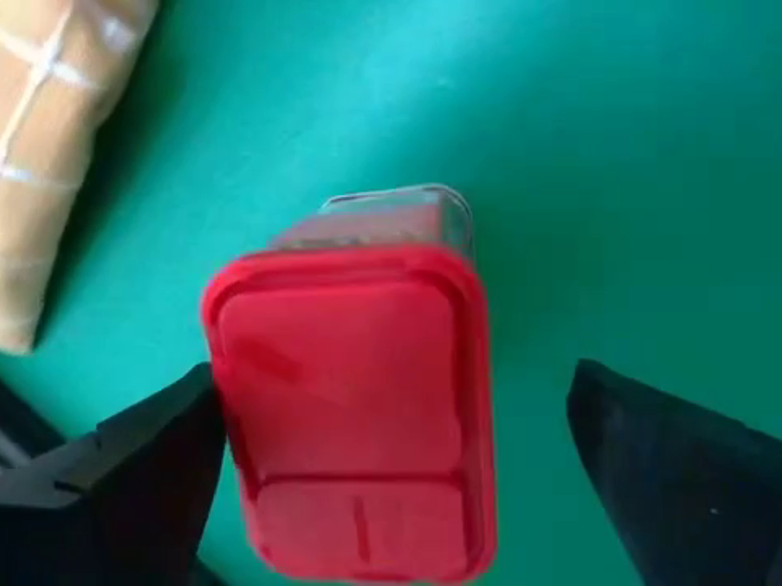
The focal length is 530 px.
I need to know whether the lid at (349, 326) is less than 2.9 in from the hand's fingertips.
Yes.
